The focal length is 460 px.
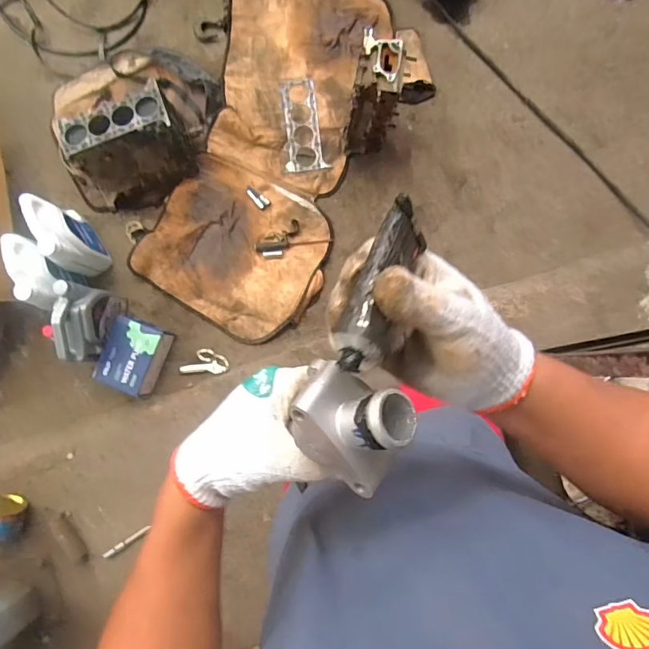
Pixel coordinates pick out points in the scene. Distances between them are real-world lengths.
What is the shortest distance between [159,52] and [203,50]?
0.143 m

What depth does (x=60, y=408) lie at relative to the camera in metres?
1.474

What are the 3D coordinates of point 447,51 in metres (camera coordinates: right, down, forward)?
(0.412, -0.913, 1.536)

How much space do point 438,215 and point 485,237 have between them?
6.71 inches

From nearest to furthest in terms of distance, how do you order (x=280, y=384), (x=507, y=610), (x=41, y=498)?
(x=507, y=610)
(x=280, y=384)
(x=41, y=498)

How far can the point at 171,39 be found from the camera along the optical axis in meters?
1.552

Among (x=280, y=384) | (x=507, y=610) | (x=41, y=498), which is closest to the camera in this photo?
(x=507, y=610)

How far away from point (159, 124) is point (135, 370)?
72.7 cm

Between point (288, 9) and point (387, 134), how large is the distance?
56.0cm

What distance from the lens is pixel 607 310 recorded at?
1.439 meters

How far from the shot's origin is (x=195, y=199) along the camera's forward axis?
152.5cm

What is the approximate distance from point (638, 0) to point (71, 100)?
1.988m

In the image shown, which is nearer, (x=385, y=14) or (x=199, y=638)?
(x=199, y=638)

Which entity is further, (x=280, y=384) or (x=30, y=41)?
(x=30, y=41)

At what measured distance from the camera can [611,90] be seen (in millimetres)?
1515

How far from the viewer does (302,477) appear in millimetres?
310

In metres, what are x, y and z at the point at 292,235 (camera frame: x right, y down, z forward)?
(-0.104, -0.295, 1.513)

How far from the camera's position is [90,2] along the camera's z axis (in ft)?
5.221

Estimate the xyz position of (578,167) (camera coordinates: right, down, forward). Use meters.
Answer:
(0.835, -0.517, 1.507)

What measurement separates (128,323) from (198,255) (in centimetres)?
30.2

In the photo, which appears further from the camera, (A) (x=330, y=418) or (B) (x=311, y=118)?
(B) (x=311, y=118)

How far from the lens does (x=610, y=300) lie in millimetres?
1442

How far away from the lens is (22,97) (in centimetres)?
152.6
